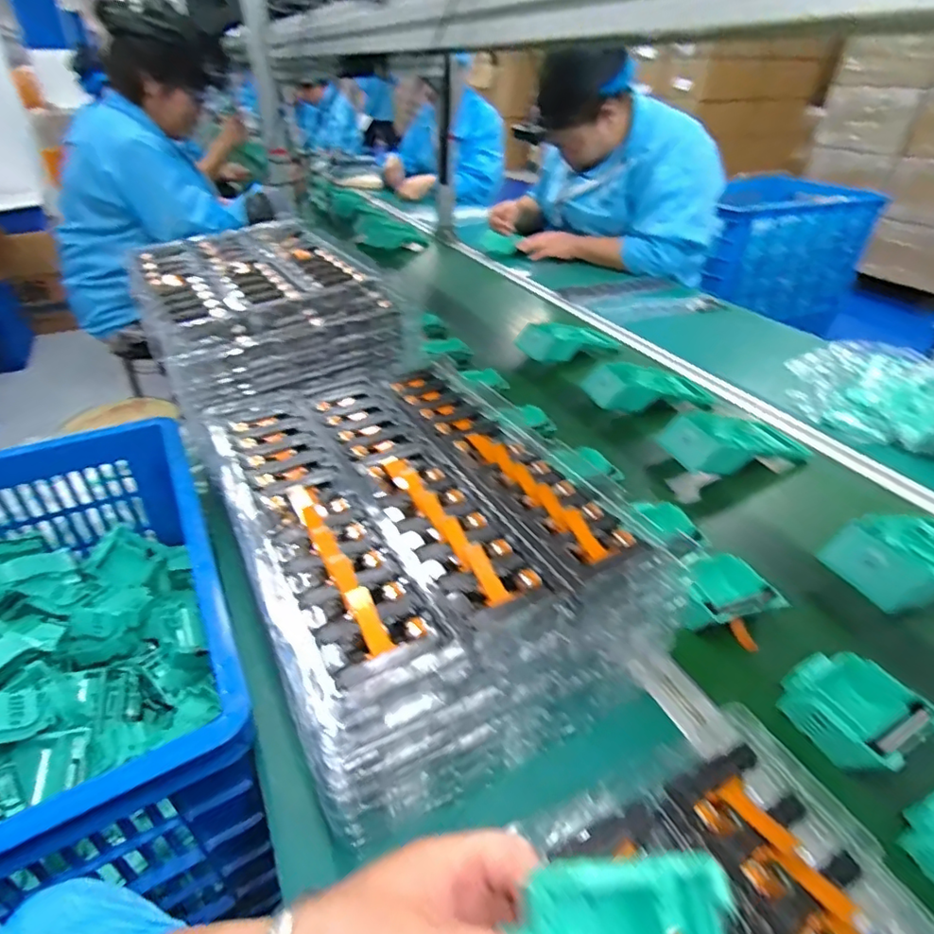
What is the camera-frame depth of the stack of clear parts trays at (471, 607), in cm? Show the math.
Opposite edges: (280, 392), (421, 818)
Real size parallel to the image plane ≈ 40.3 cm
Apparent size = √((421 − 280)² + (818 − 392)²) = 449 px
Focal length ≈ 550 px
Depth = focal length × real size ÷ apparent size = 550 × 40.3 ÷ 449 = 49.4 cm
